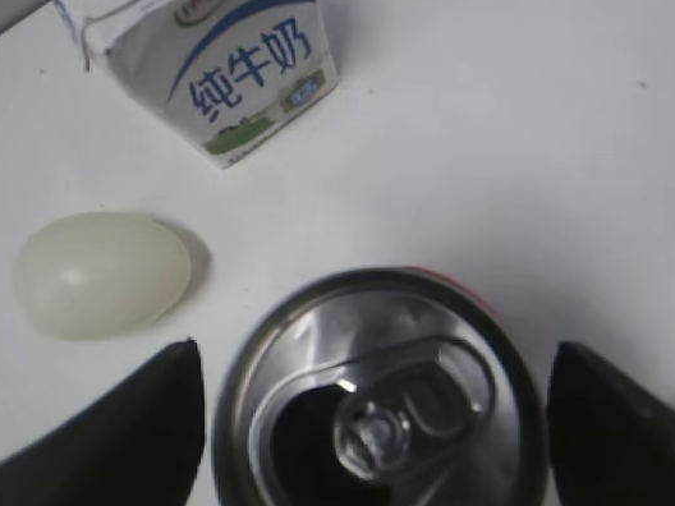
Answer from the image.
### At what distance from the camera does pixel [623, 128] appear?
24.9 centimetres from the camera.

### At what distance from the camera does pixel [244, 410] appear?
9.4 centimetres from the camera.

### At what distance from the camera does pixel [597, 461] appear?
9.8 centimetres from the camera.

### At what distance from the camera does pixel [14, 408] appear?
25.1 centimetres from the camera.

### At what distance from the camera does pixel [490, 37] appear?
26.1 centimetres from the camera.

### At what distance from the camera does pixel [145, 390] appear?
9.9 centimetres from the camera.

